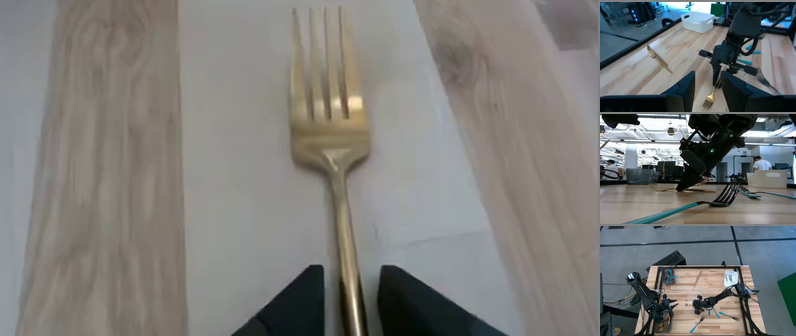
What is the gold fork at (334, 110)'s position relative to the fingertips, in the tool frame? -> 0.2 inches to the left / 1.6 inches up / 0.9 inches forward
